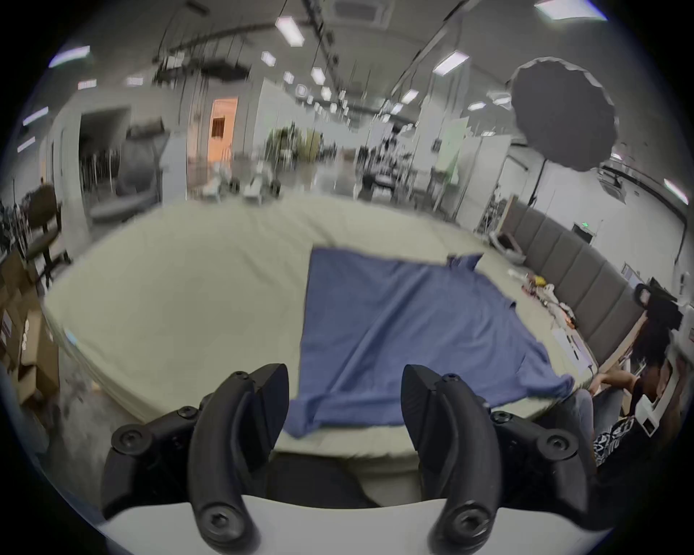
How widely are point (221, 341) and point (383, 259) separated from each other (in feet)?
1.496

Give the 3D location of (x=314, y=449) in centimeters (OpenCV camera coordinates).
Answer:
(-3.7, 19.7, 18.1)

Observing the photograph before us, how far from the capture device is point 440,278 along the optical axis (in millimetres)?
566

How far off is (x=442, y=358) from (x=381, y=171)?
4.550m

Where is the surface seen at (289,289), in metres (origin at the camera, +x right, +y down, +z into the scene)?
(-0.114, 0.022, 0.396)

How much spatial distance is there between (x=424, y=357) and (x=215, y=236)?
2.006 feet

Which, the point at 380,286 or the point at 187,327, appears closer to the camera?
the point at 187,327

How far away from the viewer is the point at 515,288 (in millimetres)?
666

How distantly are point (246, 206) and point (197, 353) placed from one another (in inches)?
27.25

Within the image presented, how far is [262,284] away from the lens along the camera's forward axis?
0.392m

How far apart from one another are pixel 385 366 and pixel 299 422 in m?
0.151

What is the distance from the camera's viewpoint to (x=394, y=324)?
0.369 meters

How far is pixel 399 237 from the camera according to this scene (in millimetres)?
771

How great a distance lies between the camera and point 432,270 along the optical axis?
0.594 metres

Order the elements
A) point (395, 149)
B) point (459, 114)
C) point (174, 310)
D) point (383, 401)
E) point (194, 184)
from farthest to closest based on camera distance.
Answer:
point (459, 114), point (395, 149), point (194, 184), point (174, 310), point (383, 401)

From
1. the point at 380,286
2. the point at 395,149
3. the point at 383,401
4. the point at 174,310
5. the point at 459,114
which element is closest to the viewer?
the point at 383,401

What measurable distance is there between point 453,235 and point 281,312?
3.343ft

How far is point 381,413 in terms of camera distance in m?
0.233

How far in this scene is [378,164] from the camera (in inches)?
151.72

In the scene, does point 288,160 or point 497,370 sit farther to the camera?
point 288,160

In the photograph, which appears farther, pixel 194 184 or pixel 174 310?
pixel 194 184

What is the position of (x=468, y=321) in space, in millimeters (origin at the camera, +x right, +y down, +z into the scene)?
(292, 104, 429)

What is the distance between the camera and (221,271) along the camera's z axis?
395 mm
